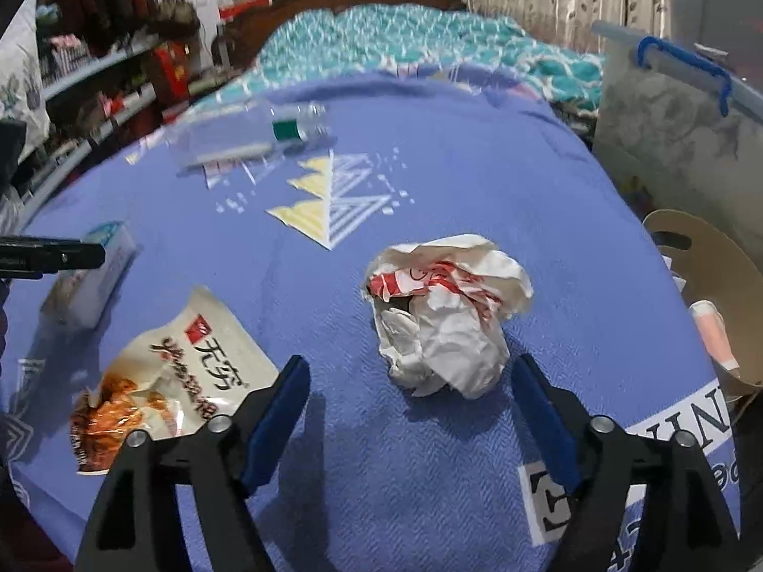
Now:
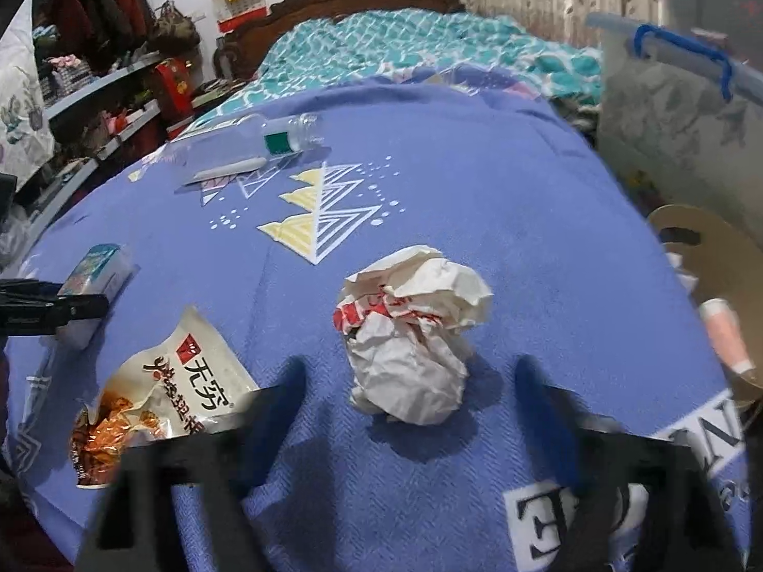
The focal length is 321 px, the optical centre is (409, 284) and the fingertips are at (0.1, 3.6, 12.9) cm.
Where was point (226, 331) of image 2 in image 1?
[239, 312]
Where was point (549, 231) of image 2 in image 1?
[554, 229]
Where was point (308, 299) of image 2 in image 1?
[323, 283]
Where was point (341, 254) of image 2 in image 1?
[354, 240]
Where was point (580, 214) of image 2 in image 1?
[582, 213]
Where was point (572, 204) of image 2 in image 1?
[575, 204]
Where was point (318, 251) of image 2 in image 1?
[331, 237]
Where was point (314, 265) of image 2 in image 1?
[328, 250]
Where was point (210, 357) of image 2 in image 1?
[222, 337]
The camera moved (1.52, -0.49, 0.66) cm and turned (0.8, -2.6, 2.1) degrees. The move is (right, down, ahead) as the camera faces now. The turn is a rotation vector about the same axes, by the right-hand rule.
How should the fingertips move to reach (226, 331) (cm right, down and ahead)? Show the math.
Match in image 1: (239, 312)
Lens distortion: too large to triangulate
Depth by eye ≈ 15.5 cm
Right of the camera ≈ -10.1 cm
Down from the camera ≈ 2.7 cm
From the fingertips = (right, down, depth) - fingertips = (-10.1, 2.7, 15.5) - (0.1, 3.6, 12.9) = (-10.2, -0.9, 2.6) cm
Would the fingertips close on that exact spot? no
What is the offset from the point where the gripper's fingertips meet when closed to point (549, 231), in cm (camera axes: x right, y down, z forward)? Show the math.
Match in image 1: (554, 229)
Lens distortion: too large to triangulate
Depth by eye ≈ 18.9 cm
Right of the camera ≈ 8.9 cm
Down from the camera ≈ -3.4 cm
From the fingertips = (right, down, depth) - fingertips = (8.9, -3.4, 18.9) - (0.1, 3.6, 12.9) = (8.8, -7.0, 6.0) cm
Would the fingertips close on that exact spot? no
